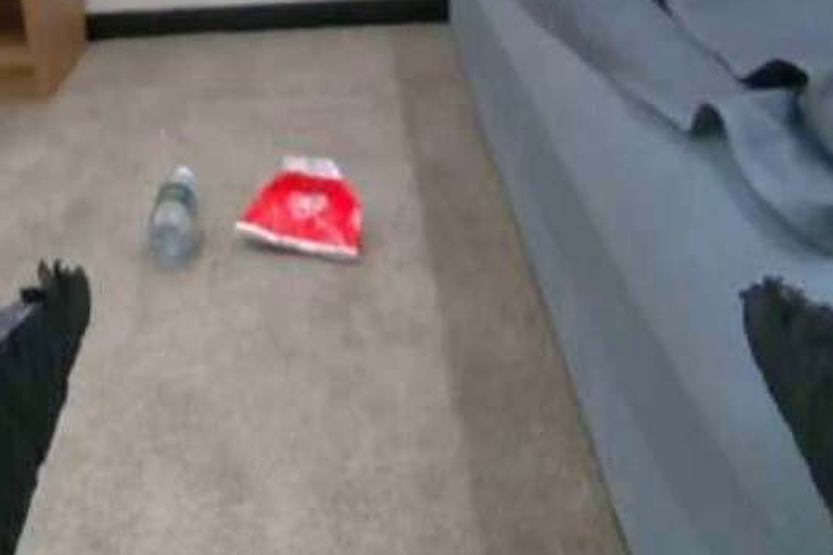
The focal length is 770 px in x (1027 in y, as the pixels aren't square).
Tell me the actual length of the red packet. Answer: 14.4 cm.
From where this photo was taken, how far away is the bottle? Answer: 99.2 cm.
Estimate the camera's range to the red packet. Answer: 101.7 cm.
